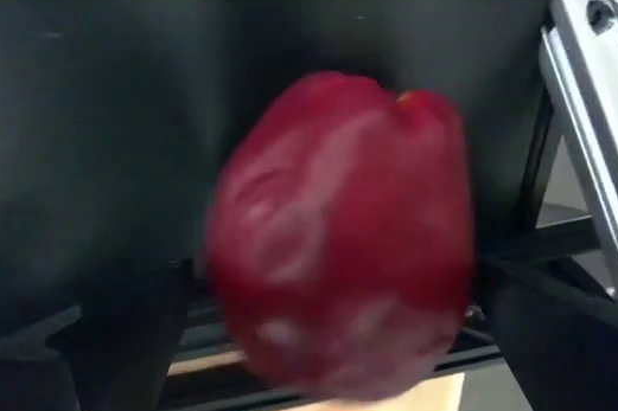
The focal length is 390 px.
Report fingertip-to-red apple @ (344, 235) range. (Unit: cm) 2.3
